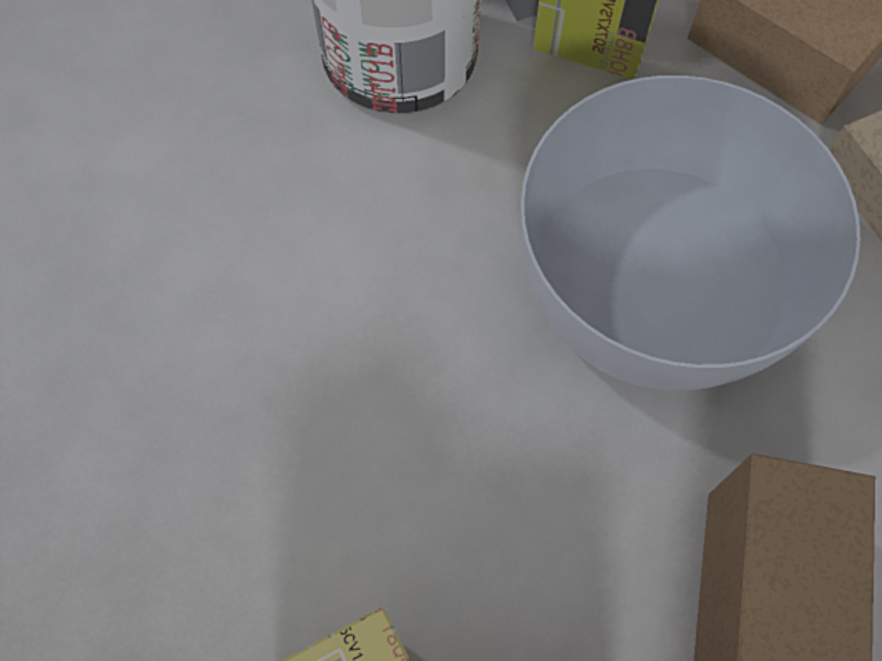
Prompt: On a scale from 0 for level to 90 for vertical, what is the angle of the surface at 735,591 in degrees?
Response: Approximately 90 deg.

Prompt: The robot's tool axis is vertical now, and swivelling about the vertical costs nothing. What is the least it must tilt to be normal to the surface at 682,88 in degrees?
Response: Approximately 88 deg.

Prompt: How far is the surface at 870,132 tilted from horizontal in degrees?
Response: Approximately 0 deg.

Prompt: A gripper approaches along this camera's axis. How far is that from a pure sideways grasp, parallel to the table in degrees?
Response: Approximately 66 deg.

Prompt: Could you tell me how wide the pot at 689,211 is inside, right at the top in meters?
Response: Approximately 0.111 m.

